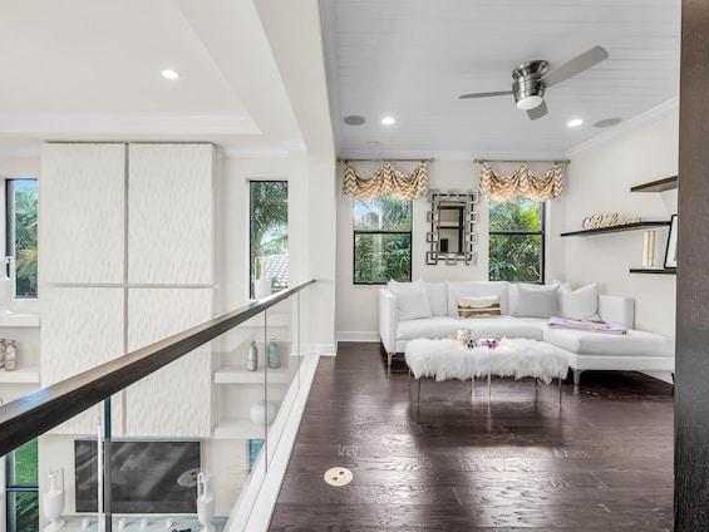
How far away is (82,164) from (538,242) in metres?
5.89

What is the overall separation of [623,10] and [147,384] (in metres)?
3.07

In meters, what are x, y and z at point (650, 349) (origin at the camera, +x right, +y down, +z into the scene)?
(2.66, 0.75, 3.55)

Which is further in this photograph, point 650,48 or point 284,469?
point 650,48

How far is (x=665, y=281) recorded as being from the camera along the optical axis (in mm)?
3740

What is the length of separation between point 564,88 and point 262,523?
12.5 ft

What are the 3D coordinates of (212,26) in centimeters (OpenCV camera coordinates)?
(-82, -138, 224)

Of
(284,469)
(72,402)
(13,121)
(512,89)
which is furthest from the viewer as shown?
(13,121)

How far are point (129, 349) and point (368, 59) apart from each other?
4.04 m

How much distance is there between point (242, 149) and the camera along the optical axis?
4882mm

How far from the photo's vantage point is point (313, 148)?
4.36 metres

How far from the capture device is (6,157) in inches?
188

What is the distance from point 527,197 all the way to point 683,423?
5158 millimetres

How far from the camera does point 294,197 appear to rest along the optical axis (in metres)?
4.84

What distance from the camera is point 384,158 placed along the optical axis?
5294 millimetres

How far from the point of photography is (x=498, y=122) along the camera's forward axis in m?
4.19

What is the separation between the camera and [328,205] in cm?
454

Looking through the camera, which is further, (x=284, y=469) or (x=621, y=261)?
(x=621, y=261)

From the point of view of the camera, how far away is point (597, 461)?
2184mm

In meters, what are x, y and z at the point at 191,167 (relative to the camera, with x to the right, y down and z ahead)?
(-1.92, -1.16, 4.57)

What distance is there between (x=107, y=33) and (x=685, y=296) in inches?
132

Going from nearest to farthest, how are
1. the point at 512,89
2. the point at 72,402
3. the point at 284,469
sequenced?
1. the point at 72,402
2. the point at 284,469
3. the point at 512,89

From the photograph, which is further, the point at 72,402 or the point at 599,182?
the point at 599,182
